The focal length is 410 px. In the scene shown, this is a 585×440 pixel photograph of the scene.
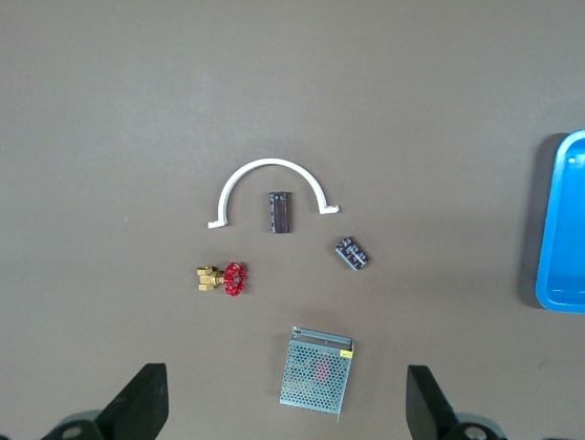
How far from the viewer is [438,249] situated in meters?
0.616

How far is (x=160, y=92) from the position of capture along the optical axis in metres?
0.634

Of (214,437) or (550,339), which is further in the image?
(214,437)

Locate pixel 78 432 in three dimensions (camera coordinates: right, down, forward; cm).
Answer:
(-5.5, 5.5, 10.5)

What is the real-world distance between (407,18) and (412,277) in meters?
0.382

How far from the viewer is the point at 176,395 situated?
697 mm

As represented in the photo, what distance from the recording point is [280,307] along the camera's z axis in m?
0.656

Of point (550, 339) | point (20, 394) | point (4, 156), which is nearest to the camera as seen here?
point (550, 339)

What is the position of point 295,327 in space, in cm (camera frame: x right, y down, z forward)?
(0.5, 17.4, 65.7)

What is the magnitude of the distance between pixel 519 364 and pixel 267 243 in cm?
44.8

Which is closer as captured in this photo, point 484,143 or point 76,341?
point 484,143

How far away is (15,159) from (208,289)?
1.233ft

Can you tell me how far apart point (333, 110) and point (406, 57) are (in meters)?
0.128

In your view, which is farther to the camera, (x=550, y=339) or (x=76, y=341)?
(x=76, y=341)

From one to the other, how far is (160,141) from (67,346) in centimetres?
39.0

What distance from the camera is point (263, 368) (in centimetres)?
67.3

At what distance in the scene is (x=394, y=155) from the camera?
0.606 meters

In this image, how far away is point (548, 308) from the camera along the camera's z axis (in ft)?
1.889

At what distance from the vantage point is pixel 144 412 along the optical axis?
0.131 metres

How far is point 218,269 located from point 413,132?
369 millimetres

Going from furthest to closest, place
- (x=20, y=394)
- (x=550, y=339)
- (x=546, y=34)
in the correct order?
(x=20, y=394), (x=550, y=339), (x=546, y=34)

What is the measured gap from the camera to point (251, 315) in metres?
0.664

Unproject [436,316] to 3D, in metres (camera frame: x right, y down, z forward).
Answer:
(0.230, 0.153, 0.629)
